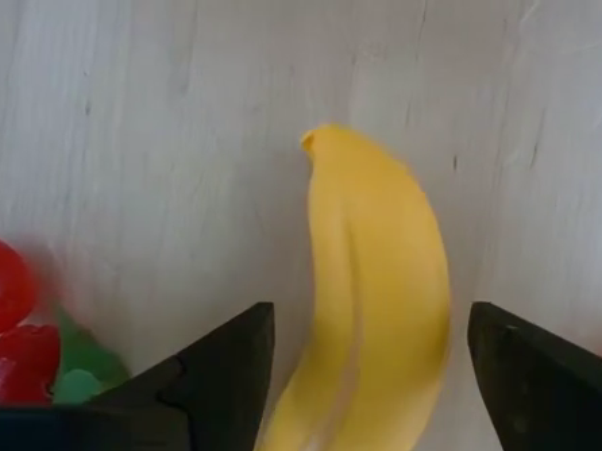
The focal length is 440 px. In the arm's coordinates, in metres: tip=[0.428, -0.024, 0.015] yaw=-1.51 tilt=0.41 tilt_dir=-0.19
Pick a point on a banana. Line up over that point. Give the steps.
Banana: at (354, 405)
Where the gripper would land: (361, 323)
Error right in the image ≈ -0.004 m
Error up in the image ≈ -0.016 m
Image right, in the arm's axes = (cos(yaw), sin(yaw)) = (cos(-1.51), sin(-1.51)) = (0.061, -0.998)
Image up, in the arm's axes = (-sin(yaw), cos(yaw)) = (0.998, 0.061)
Move = error right × image right + error up × image up = -0.004 × (0.061, -0.998) + (-0.016) × (0.998, 0.061) = (-0.016, 0.003) m
Goal = tip + move = (0.428, -0.024) + (-0.016, 0.003) = (0.412, -0.021) m
Length of the move = √((-0.016)² + 0.003²) = 0.016 m
Lined up to begin with (within 0.02 m)? 0.016 < 0.02, so yes
